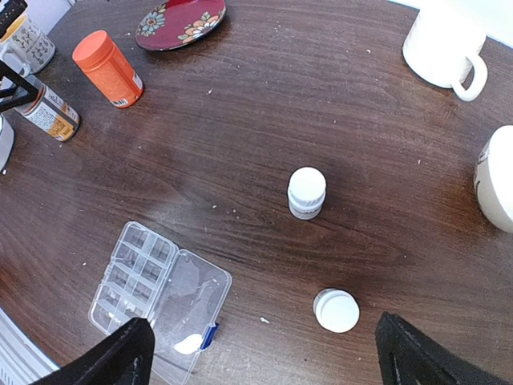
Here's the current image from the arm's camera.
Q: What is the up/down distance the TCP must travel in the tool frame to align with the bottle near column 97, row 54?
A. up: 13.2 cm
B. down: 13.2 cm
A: A
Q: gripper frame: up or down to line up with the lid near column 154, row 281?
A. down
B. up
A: A
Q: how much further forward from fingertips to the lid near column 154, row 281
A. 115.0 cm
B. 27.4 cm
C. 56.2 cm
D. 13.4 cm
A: D
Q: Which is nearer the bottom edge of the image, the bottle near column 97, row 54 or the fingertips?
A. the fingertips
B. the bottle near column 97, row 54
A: A
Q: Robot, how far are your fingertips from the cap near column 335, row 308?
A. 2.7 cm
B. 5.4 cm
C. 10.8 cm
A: C
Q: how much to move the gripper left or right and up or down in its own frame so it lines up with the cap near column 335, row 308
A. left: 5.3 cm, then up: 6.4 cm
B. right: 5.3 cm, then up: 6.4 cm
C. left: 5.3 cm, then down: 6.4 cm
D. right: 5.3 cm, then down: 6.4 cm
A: D
